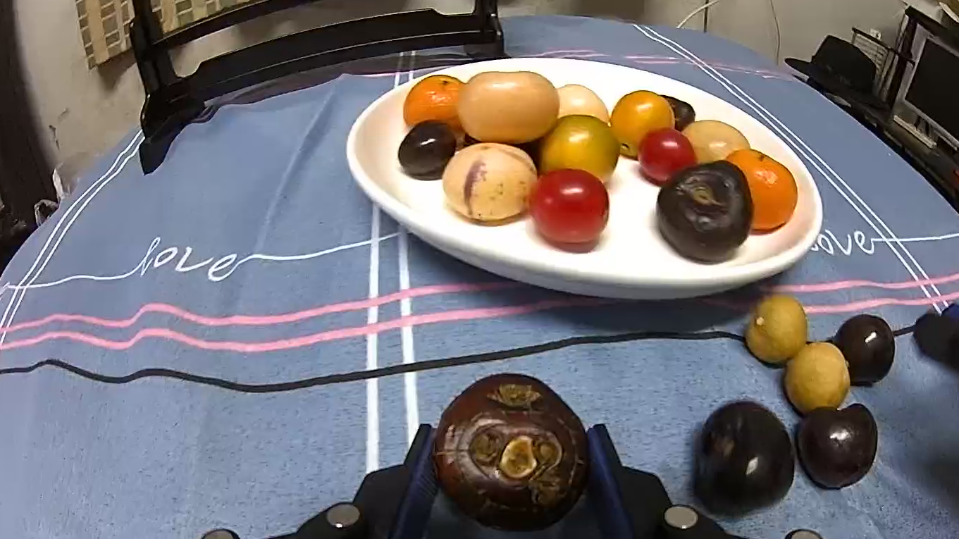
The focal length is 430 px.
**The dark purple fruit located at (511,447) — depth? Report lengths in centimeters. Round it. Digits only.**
10

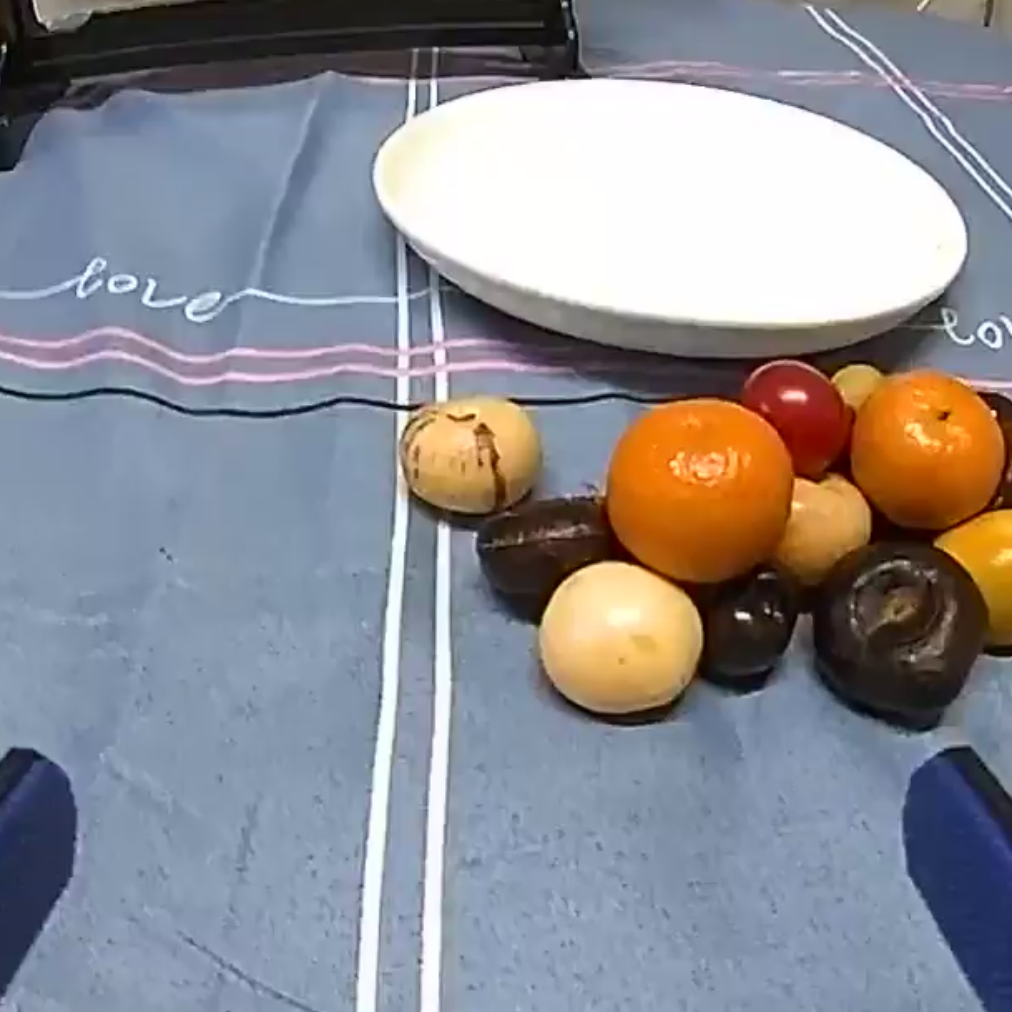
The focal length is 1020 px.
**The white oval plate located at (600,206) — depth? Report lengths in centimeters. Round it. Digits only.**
46

